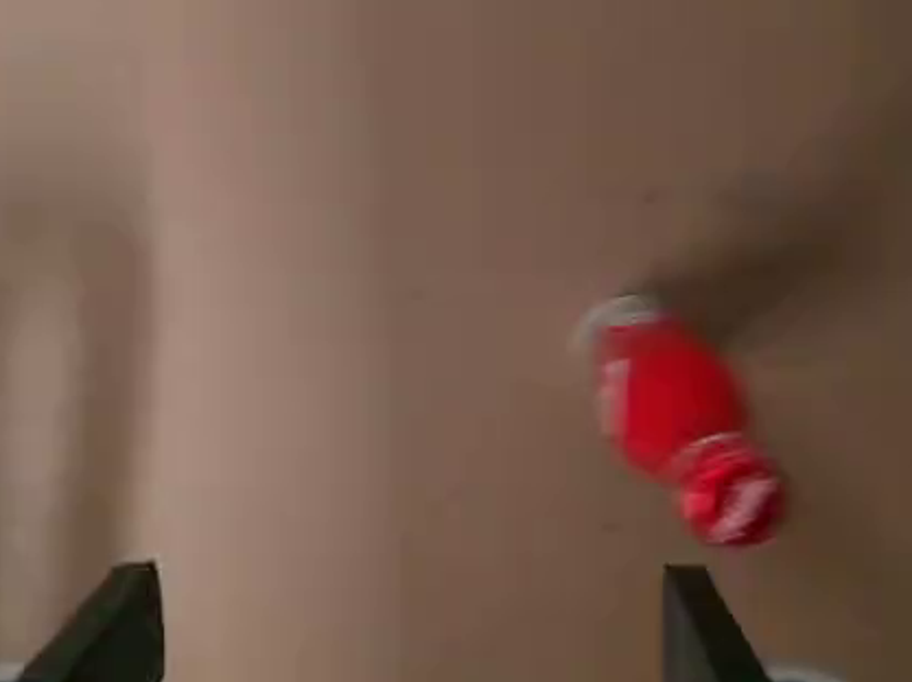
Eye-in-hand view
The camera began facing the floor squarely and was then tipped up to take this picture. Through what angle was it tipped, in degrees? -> 13
